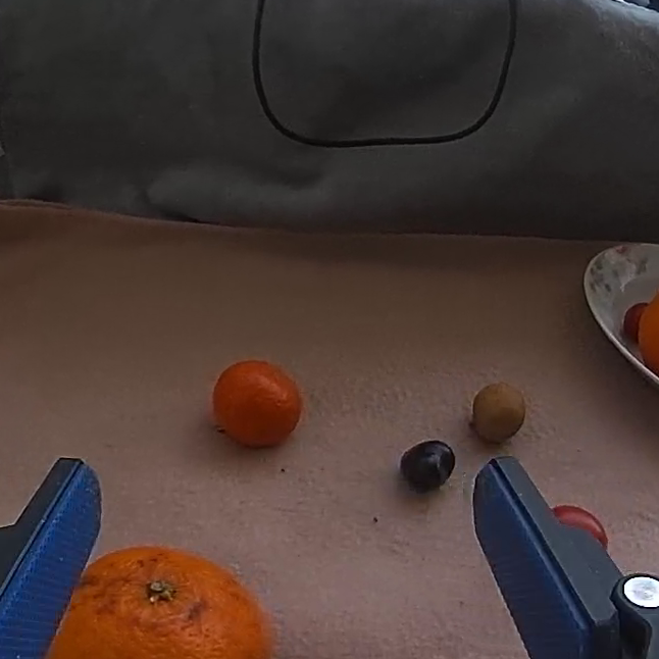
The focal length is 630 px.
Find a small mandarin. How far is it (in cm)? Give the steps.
Position in the image: (257, 403)
Endpoints: (210, 404), (303, 404)
Size in the image = 303 − 210 = 93 px
Actual size ≈ 4.2 cm
Distance = focal length × actual size / size in the image = 630 × 4.2 / 93 = 28.5 cm
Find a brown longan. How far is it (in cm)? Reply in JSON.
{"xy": [500, 410], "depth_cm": 28.7}
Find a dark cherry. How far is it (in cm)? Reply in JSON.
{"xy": [425, 463], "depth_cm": 26.5}
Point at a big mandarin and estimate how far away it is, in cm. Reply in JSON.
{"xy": [160, 652], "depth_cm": 15.3}
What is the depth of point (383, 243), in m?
0.423
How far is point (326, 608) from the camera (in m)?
0.220
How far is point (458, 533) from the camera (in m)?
0.253
